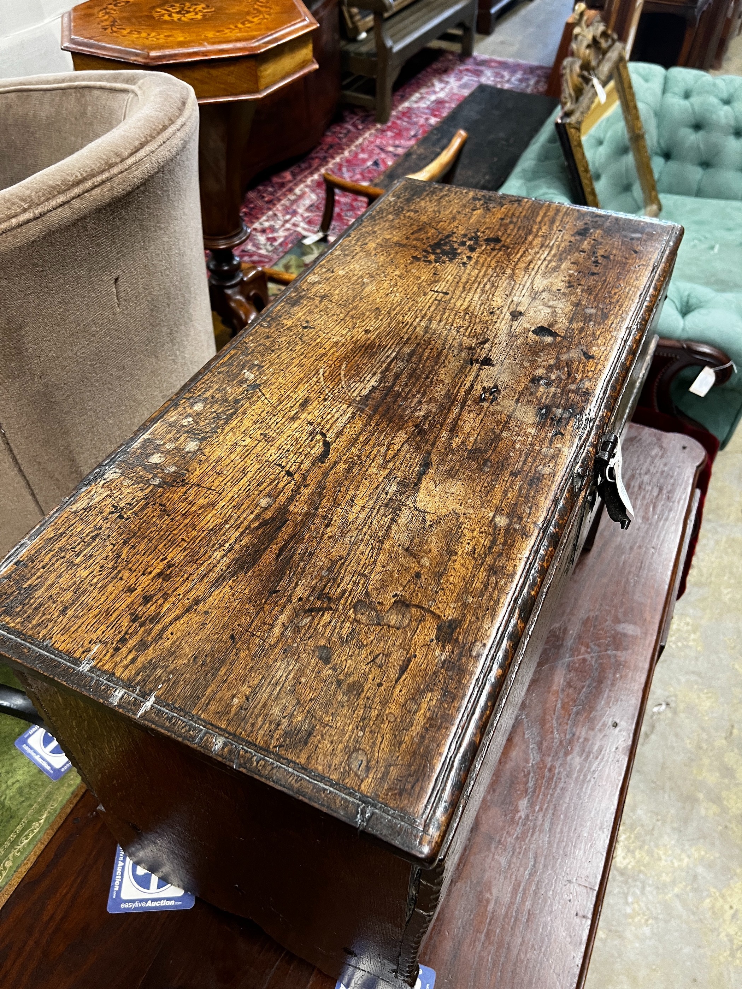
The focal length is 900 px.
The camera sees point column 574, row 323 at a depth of 112.2 cm.
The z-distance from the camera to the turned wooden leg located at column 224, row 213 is 185.5 cm.
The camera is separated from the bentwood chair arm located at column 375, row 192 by 203.1 cm.
